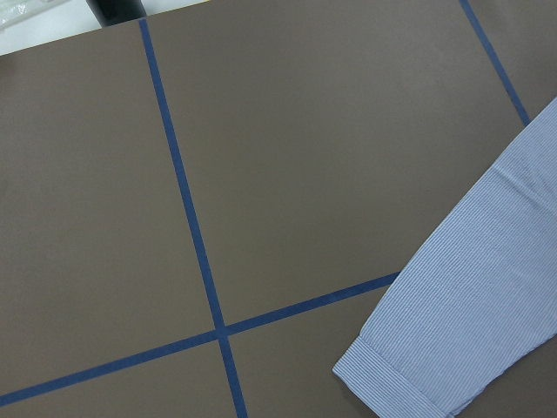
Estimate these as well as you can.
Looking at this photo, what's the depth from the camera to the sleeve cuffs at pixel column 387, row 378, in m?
About 0.400m

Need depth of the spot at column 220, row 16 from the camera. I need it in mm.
About 512mm

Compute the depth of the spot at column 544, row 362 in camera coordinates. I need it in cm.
About 40.5cm

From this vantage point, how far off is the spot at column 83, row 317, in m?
About 0.420m

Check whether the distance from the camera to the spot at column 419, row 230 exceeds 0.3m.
Yes

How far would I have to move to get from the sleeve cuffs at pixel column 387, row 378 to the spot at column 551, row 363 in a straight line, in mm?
About 167mm

